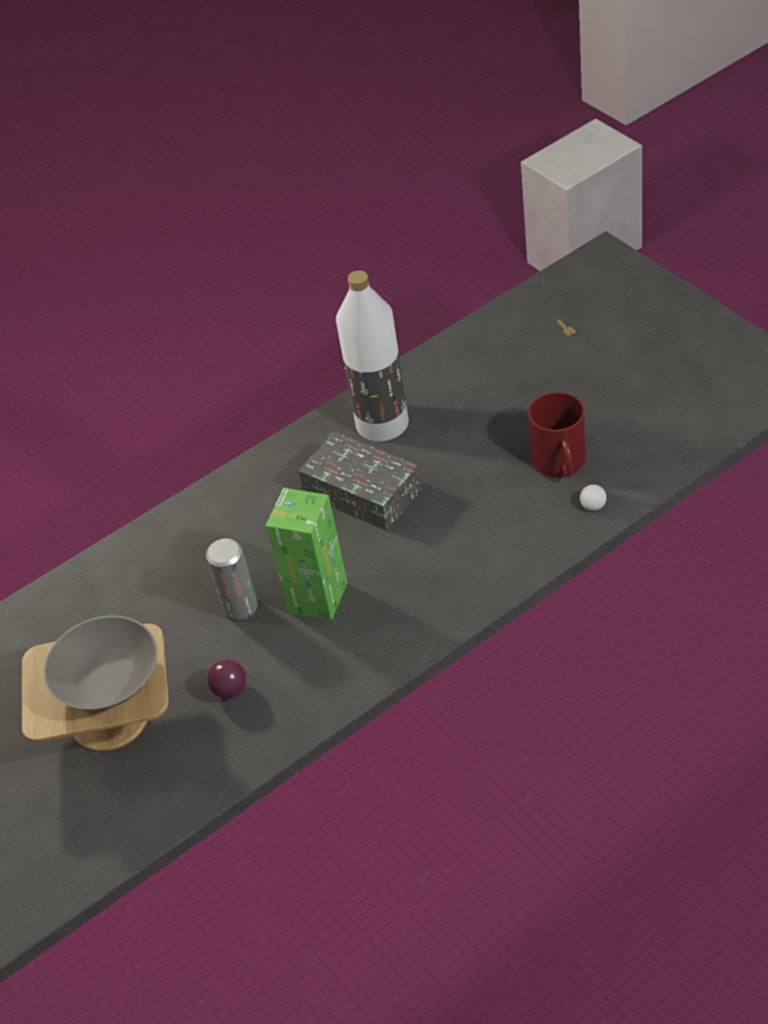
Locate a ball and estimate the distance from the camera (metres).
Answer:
[593,497], 2.381 metres

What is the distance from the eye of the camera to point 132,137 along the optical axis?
4721mm

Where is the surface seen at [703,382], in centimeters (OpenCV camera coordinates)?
(52.6, -21.3, 256.8)

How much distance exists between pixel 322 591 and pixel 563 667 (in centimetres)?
107.1

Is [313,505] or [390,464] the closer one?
[313,505]

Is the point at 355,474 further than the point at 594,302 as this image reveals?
No

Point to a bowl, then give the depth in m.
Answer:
[100,662], 2.200 m

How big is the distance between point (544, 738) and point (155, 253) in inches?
76.17

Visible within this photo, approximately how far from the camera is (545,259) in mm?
4017

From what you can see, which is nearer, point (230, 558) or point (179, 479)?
point (230, 558)

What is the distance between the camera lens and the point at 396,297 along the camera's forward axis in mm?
4074

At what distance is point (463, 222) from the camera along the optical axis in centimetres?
425.1

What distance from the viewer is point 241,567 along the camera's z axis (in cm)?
227.2

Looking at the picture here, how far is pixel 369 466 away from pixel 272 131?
246.8 cm

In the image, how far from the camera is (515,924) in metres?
2.85

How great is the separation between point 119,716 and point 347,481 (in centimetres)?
53.6

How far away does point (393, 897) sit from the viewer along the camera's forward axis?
9.570 feet

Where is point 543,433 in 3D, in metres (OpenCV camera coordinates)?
(0.245, -0.121, 2.400)

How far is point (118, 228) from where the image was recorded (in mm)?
4421
